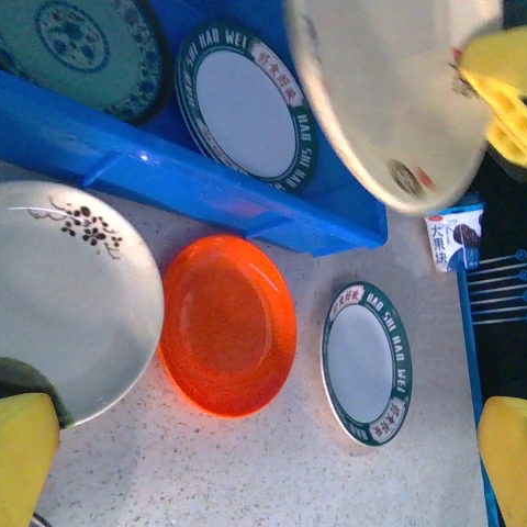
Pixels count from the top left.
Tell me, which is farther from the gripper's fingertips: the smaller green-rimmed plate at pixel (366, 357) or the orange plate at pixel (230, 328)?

smaller green-rimmed plate

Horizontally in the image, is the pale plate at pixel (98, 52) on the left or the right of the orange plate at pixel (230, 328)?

left

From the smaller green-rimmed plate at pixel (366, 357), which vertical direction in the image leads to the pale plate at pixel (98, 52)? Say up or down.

up

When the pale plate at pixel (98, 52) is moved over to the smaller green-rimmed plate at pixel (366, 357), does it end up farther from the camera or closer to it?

farther

